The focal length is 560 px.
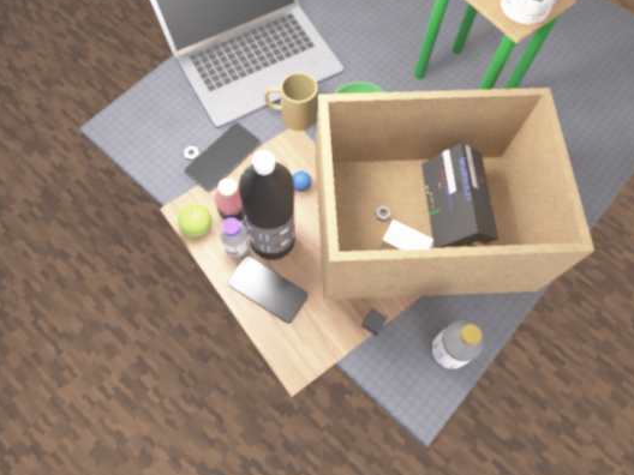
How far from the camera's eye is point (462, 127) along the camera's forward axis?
1.041 m

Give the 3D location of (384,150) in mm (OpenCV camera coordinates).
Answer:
(135, -174, 1105)

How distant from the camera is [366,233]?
1.086 metres

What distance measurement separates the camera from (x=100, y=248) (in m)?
2.000

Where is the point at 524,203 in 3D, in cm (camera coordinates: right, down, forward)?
(39.1, -6.5, 106.0)

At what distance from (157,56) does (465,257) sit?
1903 millimetres

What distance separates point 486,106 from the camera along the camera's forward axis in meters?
0.979

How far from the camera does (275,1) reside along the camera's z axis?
1.257 metres

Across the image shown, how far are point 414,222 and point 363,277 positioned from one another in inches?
9.15

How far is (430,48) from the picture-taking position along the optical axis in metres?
1.137

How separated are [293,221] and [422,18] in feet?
2.164

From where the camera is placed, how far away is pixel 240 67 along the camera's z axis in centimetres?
121.4

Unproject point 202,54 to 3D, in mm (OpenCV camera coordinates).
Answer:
(-257, -411, 1224)

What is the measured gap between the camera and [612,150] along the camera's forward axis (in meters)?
1.179

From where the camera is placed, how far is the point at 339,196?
1.113 meters

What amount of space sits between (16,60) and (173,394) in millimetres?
1566

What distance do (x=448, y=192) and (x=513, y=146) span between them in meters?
0.180
